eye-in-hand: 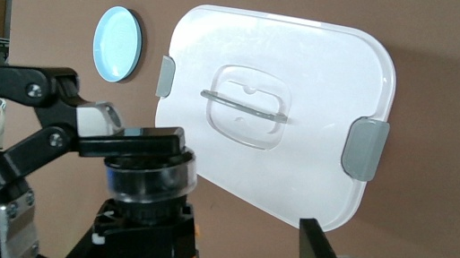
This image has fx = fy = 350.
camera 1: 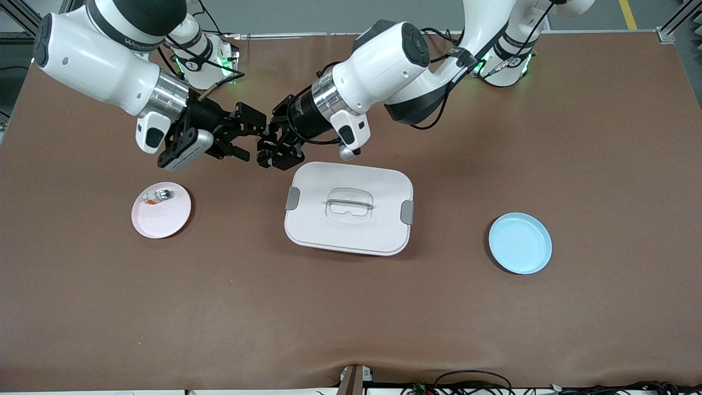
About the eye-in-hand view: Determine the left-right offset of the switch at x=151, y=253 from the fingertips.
About 20 millimeters to the left.
